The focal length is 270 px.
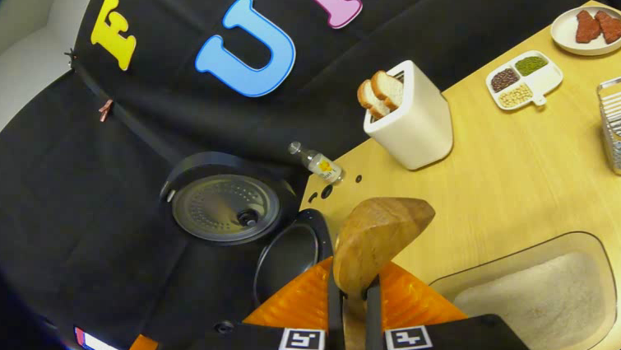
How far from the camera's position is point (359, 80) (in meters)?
0.750

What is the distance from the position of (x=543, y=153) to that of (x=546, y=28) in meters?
0.436

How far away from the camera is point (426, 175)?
1.709 feet

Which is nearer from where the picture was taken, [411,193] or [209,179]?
[209,179]

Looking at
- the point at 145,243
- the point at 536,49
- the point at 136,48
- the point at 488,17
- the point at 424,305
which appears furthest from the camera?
the point at 145,243

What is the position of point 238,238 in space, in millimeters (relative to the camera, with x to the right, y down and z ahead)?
(-154, 155, 536)

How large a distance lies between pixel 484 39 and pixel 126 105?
1296 millimetres

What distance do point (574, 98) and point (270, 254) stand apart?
0.684 m

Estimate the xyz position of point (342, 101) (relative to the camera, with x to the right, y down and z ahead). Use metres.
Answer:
(0.101, -0.267, 0.817)

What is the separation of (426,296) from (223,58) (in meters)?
0.895

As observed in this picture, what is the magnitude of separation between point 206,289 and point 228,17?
1335mm

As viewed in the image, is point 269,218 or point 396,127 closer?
point 396,127

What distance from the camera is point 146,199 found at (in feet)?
3.522

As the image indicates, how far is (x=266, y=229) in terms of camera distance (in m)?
0.535

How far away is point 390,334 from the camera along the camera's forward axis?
0.069 m

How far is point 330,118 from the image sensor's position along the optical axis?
2.869ft

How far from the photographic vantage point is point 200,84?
832mm

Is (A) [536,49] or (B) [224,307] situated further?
(B) [224,307]

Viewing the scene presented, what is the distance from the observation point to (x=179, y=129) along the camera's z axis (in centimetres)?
91.6

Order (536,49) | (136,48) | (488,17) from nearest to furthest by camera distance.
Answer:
(536,49) < (488,17) < (136,48)

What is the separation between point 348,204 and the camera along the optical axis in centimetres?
70.2

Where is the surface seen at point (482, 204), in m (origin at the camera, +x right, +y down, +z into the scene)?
(0.279, 0.065, 0.368)

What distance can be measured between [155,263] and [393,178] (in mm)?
1197
